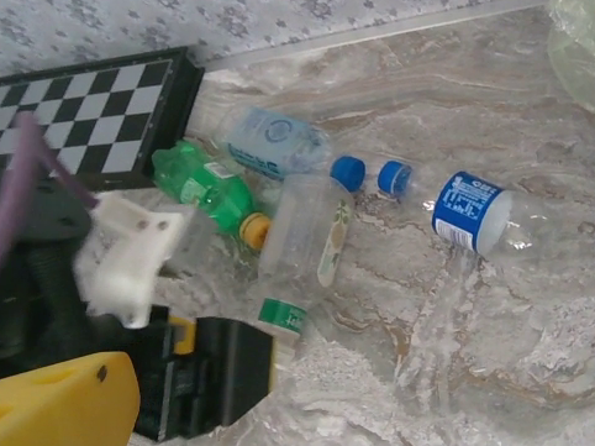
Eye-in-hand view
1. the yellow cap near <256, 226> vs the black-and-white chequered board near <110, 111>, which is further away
The black-and-white chequered board is farther.
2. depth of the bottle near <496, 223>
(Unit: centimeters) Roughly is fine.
Depth: 37 centimeters.
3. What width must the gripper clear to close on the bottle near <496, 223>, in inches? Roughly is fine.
About 2 inches.
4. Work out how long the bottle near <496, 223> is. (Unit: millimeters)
Looks like 157 millimeters.
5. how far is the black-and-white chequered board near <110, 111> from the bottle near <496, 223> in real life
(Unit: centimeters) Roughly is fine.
Best guess: 48 centimeters.
